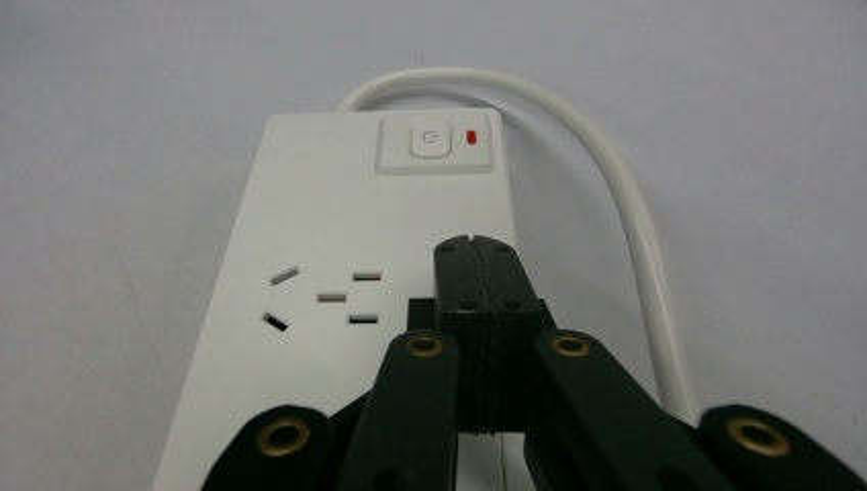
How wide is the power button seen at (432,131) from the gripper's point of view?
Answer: Something like 1.3 cm.
